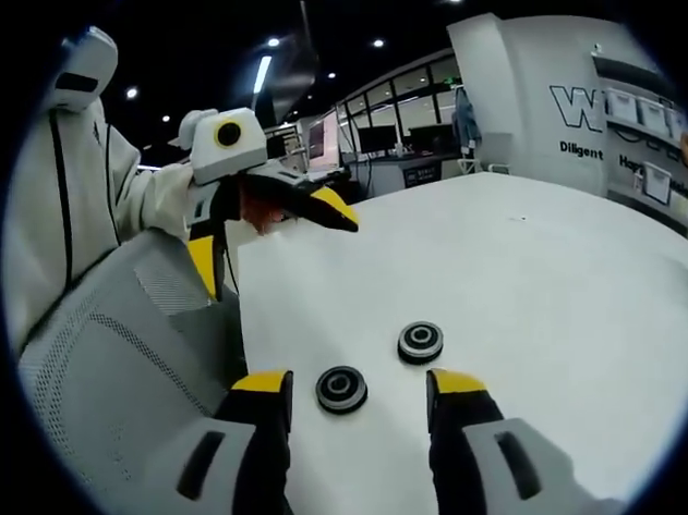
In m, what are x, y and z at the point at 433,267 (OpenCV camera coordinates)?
(0.132, 0.014, 0.322)

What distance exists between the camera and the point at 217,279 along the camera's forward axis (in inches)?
5.86

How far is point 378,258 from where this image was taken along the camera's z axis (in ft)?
1.256

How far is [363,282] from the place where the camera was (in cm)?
32.8

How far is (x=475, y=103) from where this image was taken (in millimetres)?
1797

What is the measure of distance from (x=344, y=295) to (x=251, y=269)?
0.813 ft

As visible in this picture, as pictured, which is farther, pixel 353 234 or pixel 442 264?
pixel 353 234

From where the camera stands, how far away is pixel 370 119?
4.525m

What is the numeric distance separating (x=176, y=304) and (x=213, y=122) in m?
0.227

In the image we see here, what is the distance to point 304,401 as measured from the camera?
0.175 meters

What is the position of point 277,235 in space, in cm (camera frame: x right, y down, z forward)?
(-18.5, -6.1, 62.2)

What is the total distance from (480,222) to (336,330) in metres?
0.380

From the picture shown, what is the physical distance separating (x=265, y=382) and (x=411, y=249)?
1.114ft

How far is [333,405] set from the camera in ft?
0.497

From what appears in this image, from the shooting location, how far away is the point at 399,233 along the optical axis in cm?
45.8

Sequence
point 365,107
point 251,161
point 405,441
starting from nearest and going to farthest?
point 405,441 < point 251,161 < point 365,107

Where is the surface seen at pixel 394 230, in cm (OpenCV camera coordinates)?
(10.6, -5.8, 47.8)

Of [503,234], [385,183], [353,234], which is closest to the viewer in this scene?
[503,234]

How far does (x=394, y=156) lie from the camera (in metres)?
2.497

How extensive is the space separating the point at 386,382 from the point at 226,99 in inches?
190.97

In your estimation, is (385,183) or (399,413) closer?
(399,413)

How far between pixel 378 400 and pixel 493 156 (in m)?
2.539

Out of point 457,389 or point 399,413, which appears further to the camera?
point 399,413
